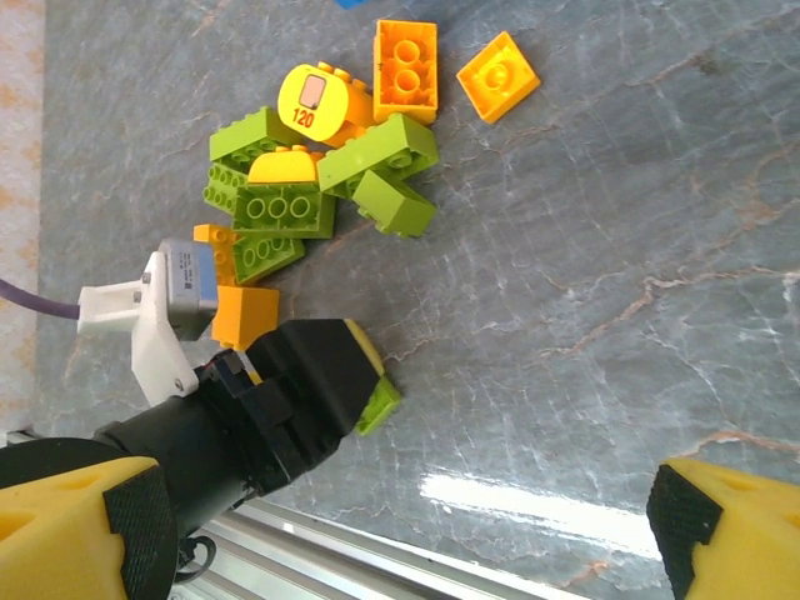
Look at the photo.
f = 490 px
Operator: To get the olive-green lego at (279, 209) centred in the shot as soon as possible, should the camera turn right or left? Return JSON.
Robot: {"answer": "left"}
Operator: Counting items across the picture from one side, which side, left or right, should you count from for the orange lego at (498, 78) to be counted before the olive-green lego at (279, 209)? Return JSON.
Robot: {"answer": "right"}
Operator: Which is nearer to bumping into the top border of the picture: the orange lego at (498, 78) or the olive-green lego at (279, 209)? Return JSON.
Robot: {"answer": "the orange lego"}
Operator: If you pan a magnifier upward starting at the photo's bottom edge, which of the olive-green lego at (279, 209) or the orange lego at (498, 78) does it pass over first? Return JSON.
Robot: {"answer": "the olive-green lego"}
